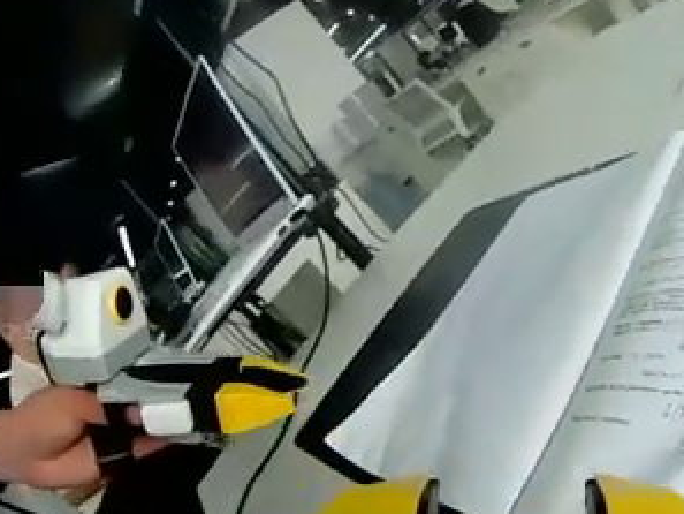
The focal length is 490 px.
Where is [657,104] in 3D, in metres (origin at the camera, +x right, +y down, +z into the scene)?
(0.294, -0.155, 0.383)

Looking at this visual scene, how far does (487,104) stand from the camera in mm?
2836

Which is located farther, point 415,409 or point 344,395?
point 344,395

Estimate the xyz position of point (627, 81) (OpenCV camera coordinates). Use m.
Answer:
(0.343, -0.229, 0.506)

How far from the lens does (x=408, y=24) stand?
15.577 ft

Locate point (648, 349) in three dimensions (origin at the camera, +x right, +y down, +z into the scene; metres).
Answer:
(0.126, 0.040, 0.172)

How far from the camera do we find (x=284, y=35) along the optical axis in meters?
4.638

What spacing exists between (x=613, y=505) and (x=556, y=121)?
60.2 cm

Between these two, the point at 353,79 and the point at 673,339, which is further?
the point at 353,79

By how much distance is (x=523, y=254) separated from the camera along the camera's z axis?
0.353 meters

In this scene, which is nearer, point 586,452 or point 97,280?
point 586,452

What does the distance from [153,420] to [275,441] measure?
208mm

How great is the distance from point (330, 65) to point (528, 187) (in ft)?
15.036

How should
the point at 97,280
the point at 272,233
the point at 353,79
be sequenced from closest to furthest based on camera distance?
the point at 97,280, the point at 272,233, the point at 353,79

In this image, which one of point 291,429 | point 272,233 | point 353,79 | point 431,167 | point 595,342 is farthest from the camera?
point 353,79

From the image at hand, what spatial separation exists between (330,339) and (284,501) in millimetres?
245

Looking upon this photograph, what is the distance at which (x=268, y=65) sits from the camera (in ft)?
14.825

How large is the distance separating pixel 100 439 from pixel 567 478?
0.985 ft

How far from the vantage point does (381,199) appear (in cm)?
420.6

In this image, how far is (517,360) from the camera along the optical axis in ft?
0.822

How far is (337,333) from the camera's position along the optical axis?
1.859 feet

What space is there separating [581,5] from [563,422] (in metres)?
2.870

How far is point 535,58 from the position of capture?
7.726 feet
